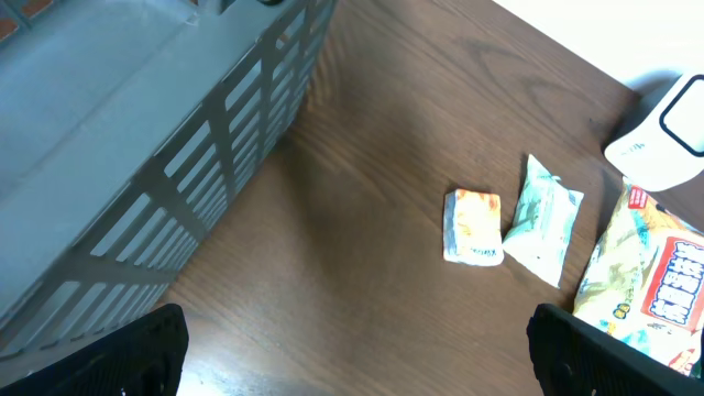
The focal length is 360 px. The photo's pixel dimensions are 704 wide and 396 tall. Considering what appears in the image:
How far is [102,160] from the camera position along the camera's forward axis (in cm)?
7.8

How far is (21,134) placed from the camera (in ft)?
0.951

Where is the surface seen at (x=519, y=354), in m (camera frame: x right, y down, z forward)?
(0.169, 0.160, 0.363)

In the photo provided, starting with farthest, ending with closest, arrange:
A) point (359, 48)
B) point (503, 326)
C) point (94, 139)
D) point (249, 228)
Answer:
1. point (359, 48)
2. point (503, 326)
3. point (249, 228)
4. point (94, 139)

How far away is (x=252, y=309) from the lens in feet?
1.053

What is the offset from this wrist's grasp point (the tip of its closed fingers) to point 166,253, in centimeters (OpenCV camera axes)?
(-10.7, -0.2, 11.0)

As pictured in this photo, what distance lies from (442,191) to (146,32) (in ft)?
1.112

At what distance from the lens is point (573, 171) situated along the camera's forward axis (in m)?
0.445

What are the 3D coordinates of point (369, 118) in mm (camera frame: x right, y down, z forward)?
(16, -91, 403)

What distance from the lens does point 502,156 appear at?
1.403 ft

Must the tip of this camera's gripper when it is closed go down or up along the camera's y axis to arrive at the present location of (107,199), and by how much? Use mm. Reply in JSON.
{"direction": "up", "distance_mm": 34}

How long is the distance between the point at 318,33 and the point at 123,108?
0.522 ft

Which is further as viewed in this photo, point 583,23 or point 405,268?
point 583,23

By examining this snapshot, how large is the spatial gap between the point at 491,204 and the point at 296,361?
9.63 inches

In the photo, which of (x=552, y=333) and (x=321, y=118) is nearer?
(x=552, y=333)

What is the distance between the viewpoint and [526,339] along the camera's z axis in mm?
369

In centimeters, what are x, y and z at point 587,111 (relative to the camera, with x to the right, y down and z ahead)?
(31.6, -11.8, 48.0)

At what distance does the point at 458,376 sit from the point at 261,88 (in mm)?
318

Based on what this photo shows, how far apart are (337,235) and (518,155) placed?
0.247 meters

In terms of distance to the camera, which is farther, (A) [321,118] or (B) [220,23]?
(A) [321,118]

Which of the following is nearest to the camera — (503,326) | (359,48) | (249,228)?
(249,228)

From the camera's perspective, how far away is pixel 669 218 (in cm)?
36.1

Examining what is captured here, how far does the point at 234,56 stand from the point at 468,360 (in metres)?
0.355

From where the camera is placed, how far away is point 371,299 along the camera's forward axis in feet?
1.137

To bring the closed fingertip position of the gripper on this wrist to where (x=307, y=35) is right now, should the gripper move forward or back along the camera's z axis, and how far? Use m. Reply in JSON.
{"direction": "forward", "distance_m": 0.097}

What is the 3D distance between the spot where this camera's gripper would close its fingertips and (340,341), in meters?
0.254

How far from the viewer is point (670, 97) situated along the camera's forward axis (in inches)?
16.32
